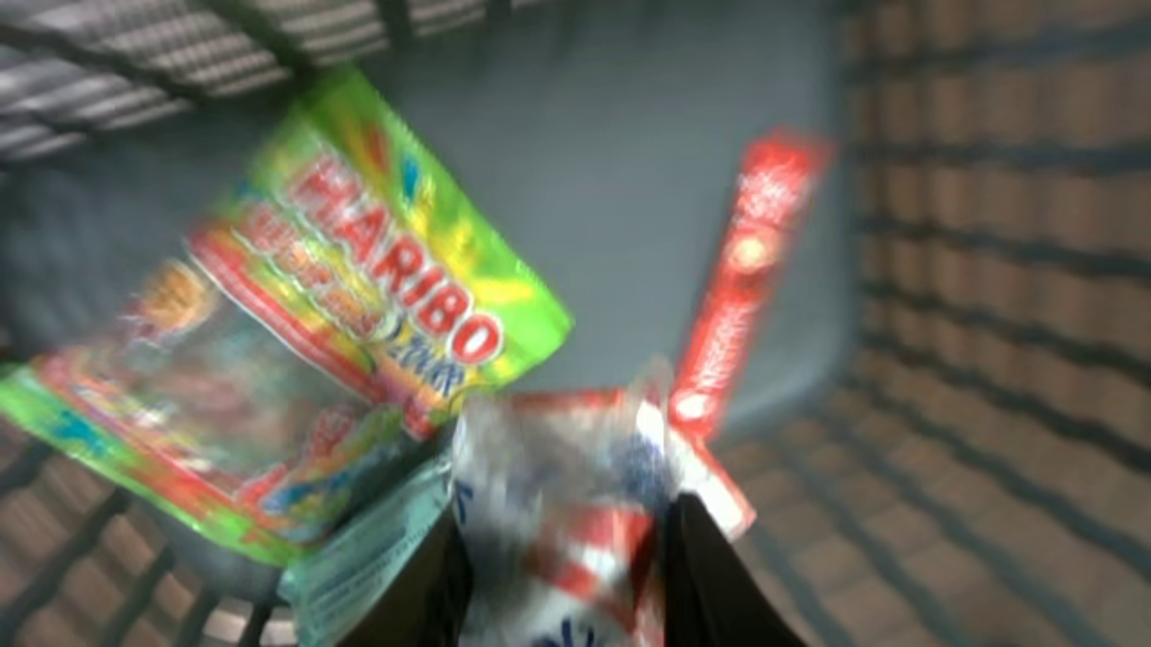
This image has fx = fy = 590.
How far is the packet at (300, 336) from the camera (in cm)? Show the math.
Actual size ≈ 17.3 cm
Edge pixels: (129, 488), (462, 194)
Size in the image = √((462 - 129)² + (488 - 194)²) = 444 px
Depth = focal length × actual size / size in the image = 590 × 17.3 / 444 = 23.0 cm
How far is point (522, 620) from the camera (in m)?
0.078
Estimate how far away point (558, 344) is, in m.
0.261
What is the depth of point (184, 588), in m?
0.250
